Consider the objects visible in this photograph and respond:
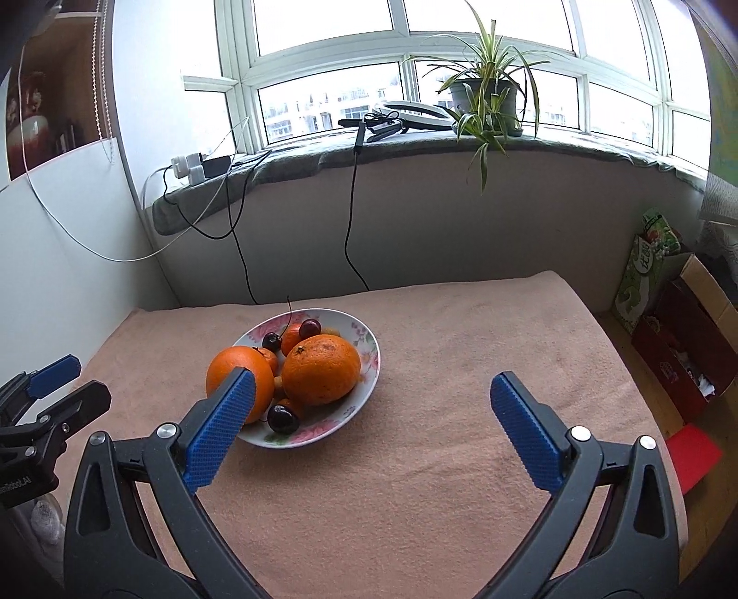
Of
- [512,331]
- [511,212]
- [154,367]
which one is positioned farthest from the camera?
[511,212]

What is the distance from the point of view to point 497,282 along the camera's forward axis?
38.2 cm

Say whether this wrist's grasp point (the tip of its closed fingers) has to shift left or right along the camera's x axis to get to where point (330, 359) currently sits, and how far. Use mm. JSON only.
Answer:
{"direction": "left", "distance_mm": 34}

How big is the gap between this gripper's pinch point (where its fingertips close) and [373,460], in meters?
0.129

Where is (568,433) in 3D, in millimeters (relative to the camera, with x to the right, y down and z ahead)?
(59, 42, 61)

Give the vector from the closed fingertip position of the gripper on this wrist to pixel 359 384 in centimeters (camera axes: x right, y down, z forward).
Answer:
(-1.2, 4.9, 12.2)

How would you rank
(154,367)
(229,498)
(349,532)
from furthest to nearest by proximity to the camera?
1. (154,367)
2. (229,498)
3. (349,532)

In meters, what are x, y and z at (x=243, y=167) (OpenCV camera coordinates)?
(-0.250, -0.242, 0.476)

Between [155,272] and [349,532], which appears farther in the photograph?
[155,272]

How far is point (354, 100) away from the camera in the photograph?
1.032m

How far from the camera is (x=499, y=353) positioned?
278 mm

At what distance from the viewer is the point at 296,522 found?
15.9 cm

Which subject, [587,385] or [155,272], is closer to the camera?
[587,385]

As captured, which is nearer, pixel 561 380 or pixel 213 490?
pixel 213 490

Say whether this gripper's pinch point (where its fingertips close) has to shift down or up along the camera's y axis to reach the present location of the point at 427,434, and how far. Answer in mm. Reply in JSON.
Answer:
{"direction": "down", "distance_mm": 86}

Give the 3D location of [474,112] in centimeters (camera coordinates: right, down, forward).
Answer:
(15.6, -27.0, 34.7)

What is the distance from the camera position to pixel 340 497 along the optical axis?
17.7 cm

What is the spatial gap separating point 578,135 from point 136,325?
1.702m

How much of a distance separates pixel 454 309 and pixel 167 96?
89.9cm

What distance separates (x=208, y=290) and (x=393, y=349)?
1.618 ft

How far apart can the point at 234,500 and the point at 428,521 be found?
162 mm

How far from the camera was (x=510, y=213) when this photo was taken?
1.549 ft

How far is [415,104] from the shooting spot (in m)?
0.748

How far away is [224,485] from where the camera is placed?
185 millimetres

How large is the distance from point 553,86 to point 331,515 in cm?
164.8

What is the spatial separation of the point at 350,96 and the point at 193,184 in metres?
0.869

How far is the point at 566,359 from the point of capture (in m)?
0.249
